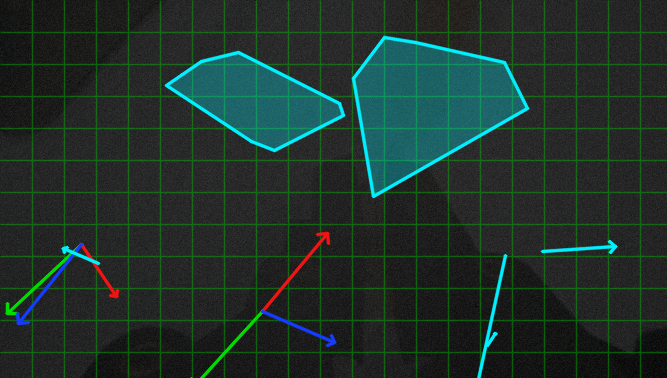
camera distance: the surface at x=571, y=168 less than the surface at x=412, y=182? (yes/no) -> No.
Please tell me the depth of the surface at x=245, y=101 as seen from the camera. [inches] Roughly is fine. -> Approx. 5 in.
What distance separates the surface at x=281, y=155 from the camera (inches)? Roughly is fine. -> Approx. 5 in.
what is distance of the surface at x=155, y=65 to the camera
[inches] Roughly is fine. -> Approx. 5 in.
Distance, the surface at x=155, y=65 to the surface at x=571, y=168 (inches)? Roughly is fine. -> Approx. 5 in.
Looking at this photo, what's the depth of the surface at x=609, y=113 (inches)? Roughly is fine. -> Approx. 5 in.
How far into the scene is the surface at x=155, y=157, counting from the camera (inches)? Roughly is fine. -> Approx. 5 in.
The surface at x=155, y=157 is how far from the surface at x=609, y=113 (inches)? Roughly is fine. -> Approx. 5 in.
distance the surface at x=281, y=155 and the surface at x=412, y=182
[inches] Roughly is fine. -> Approx. 2 in.
